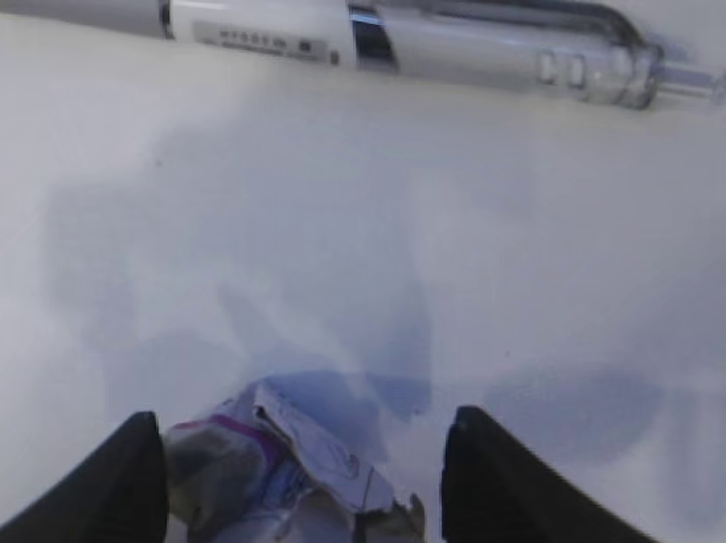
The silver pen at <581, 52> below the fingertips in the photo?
No.
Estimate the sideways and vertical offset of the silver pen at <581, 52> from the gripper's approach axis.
It's 0.047 m to the right and 0.065 m up in the gripper's frame.
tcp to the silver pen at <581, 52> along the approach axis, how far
0.014 m in the pointing direction.
